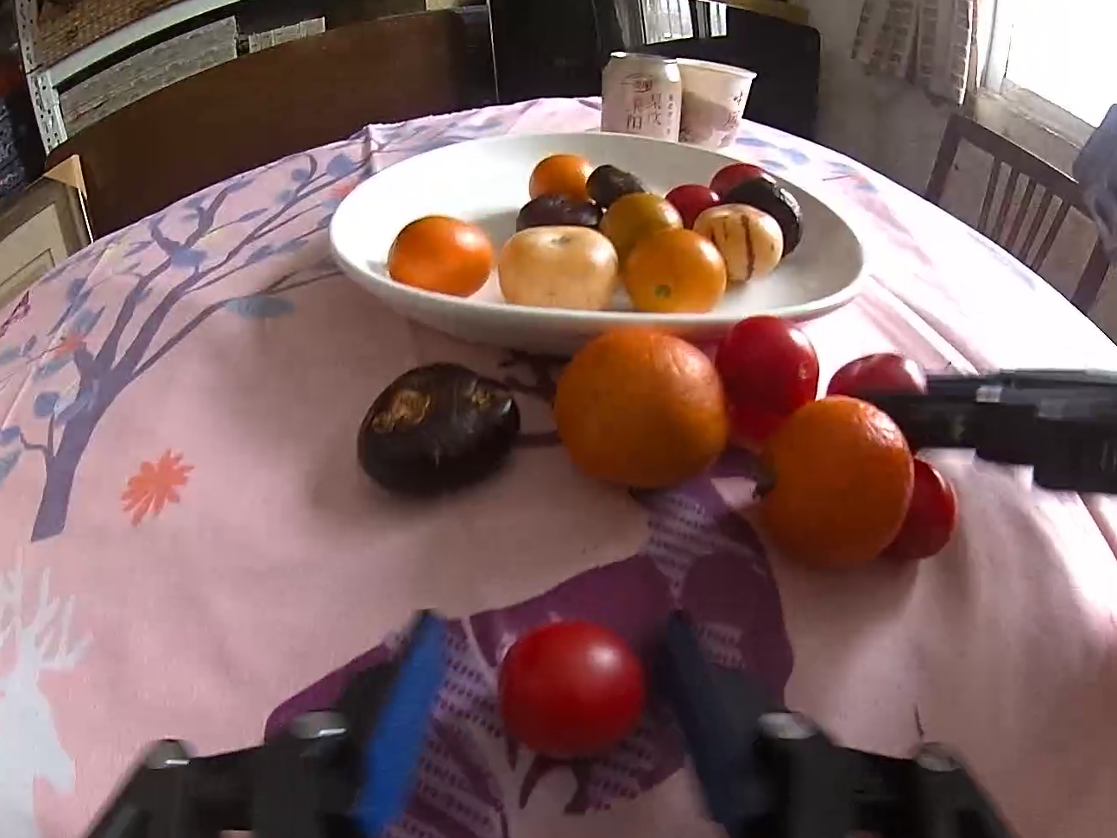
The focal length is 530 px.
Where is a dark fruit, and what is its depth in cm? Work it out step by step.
Pixel: (435, 441)
Edges: (396, 495), (479, 374)
Apparent size = √((479 − 396)² + (495 − 374)²) = 147 px
Physical size ≈ 4.1 cm
Depth = focal length × physical size / apparent size = 530 × 4.1 / 147 = 14.8 cm
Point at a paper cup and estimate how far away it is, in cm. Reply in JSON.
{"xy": [714, 103], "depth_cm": 32.9}
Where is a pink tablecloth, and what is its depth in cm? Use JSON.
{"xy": [228, 546], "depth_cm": 13.9}
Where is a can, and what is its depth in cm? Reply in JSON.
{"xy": [641, 103], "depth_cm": 31.9}
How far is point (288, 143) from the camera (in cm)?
77.4
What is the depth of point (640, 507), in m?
0.15
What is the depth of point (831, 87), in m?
1.02
